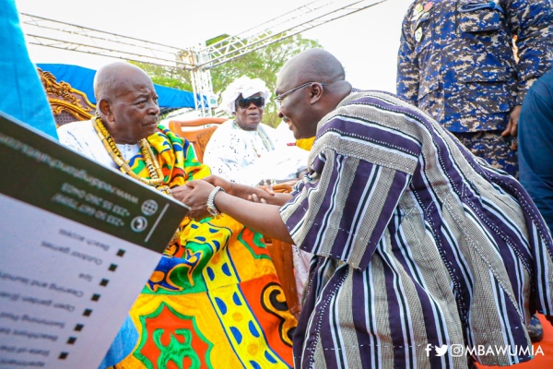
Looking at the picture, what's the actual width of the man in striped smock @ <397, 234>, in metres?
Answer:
About 0.622 metres
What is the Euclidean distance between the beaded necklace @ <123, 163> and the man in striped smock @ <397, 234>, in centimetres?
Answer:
About 93.6 centimetres
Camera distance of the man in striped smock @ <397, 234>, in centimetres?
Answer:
About 156.6 centimetres
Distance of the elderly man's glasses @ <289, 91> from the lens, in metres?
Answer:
About 1.755 metres
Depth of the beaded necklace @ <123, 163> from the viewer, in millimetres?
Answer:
About 2034 millimetres
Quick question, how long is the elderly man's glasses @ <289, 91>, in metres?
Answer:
About 0.151 metres
